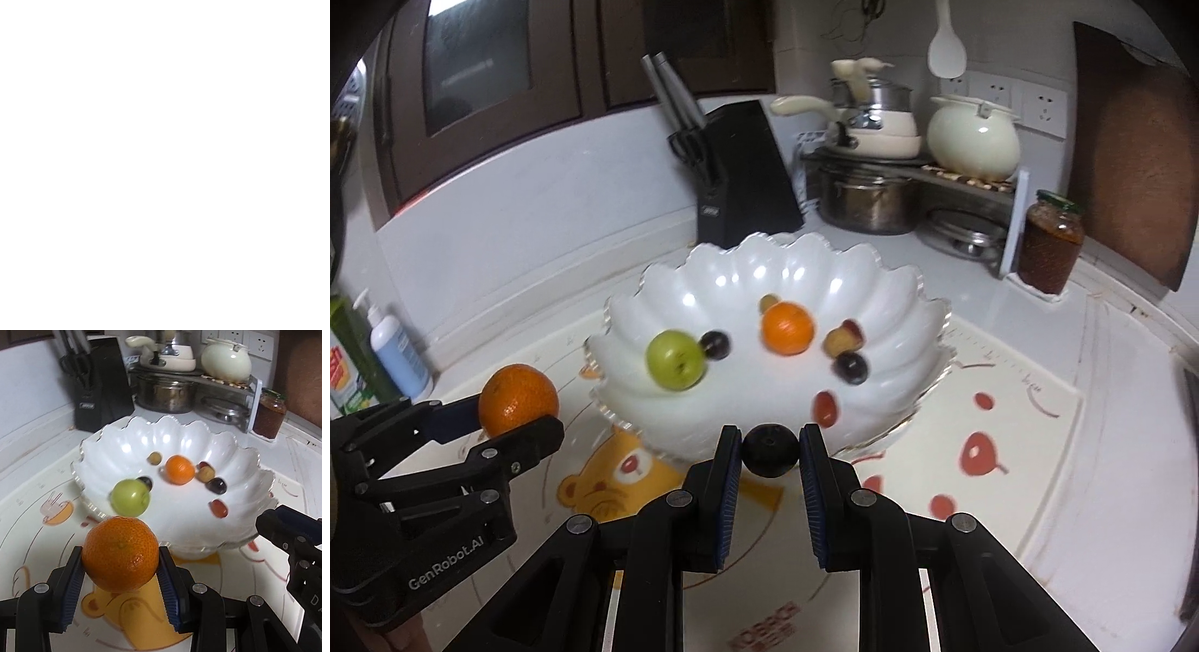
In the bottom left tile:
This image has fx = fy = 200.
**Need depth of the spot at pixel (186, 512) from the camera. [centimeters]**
27.8 cm.

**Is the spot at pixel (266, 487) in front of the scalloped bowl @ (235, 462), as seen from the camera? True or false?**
True.

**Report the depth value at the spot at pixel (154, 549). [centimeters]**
10.4 cm.

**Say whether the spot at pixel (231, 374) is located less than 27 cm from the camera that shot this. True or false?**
False.

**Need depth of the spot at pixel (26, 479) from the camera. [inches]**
11.9 in.

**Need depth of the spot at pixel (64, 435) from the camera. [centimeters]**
43.5 cm.

